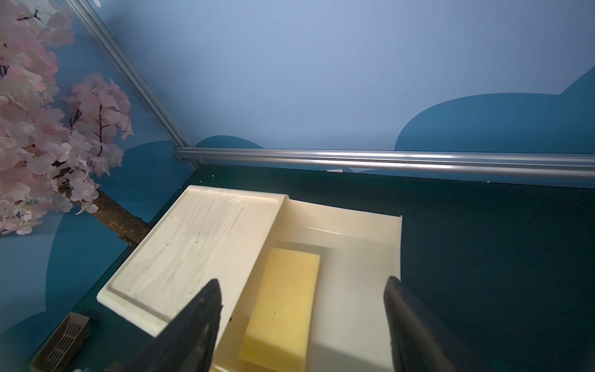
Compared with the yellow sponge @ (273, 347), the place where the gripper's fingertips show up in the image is higher.
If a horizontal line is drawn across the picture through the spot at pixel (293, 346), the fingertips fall above it.
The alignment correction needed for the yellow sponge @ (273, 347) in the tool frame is 0.03 m left and 0.17 m down.
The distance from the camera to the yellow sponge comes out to 0.23 m.
